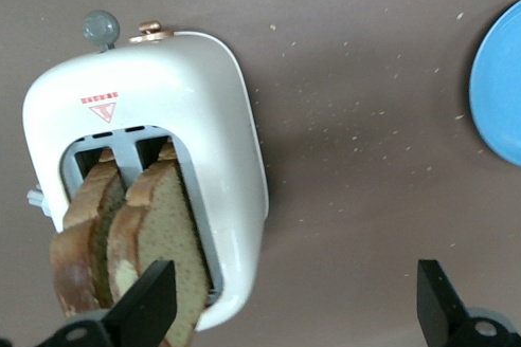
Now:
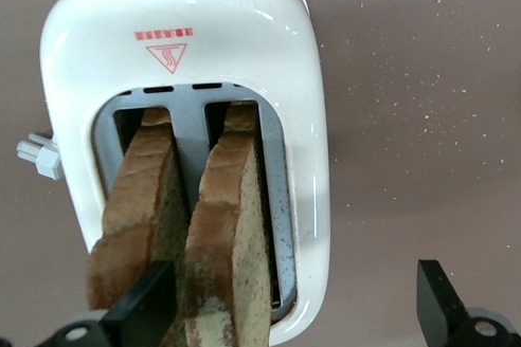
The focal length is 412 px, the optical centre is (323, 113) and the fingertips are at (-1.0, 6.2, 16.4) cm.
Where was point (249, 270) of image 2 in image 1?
[165, 251]
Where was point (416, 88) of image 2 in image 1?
[341, 115]
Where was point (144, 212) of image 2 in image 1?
[90, 212]
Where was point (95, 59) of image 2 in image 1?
[57, 119]
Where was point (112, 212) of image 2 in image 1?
[69, 215]
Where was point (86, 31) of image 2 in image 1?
[49, 101]
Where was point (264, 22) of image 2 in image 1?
[165, 84]
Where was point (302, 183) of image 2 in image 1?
[211, 191]
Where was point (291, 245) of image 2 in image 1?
[211, 240]
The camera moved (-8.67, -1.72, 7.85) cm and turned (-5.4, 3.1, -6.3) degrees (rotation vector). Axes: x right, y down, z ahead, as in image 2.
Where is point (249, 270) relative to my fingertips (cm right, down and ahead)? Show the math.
In image 1: (165, 251)
Lens distortion: small
With the camera's turn undone = (165, 251) rotated by (5.4, -3.1, 6.3) degrees = (131, 193)
Parallax in x = 131 - 249 = -118 px
Pixels from centre = 131 - 323 = -192 px
Depth = (focal length * move right - pixels from centre * move ahead) / parallax = (412 * (-8.67) - (-192) * 7.85) / (-118) = (-3572.04 - (-1507.2)) / (-118) = -2064.84 / (-118) = 17.5 cm
Right of the camera = (x - centre x) * depth / focal length = (249 - 323) * 17.5 / 412 = -3.1 cm
Down from the camera = (y - centre y) * depth / focal length = (270 - 113) * 17.5 / 412 = 6.7 cm
From the fingertips = (right, down, depth) - fingertips = (-3.1, 6.7, 17.5) - (-1.0, 6.2, 16.4) = (-2.1, 0.5, 1.1) cm
Is that point where the fingertips would close? maybe
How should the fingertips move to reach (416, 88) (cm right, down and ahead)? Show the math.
In image 1: (341, 115)
Lens distortion: small
With the camera's turn undone = (341, 115) rotated by (5.4, -3.1, 6.3) degrees = (321, 77)
Parallax in x = 321 - 416 = -95 px
Pixels from centre = 321 - 323 = -2 px
Depth = (focal length * move right - pixels from centre * move ahead) / parallax = (412 * (-8.67) - (-2) * 7.85) / (-95) = (-3572.04 - (-15.7)) / (-95) = -3556.34 / (-95) = 37.4 cm
Right of the camera = (x - centre x) * depth / focal length = (416 - 323) * 37.4 / 412 = 8.4 cm
Down from the camera = (y - centre y) * depth / focal length = (88 - 113) * 37.4 / 412 = -2.3 cm
From the fingertips = (right, down, depth) - fingertips = (8.4, -2.3, 37.4) - (-1.0, 6.2, 16.4) = (9.4, -8.5, 21.0) cm
Is that point where the fingertips would close? no
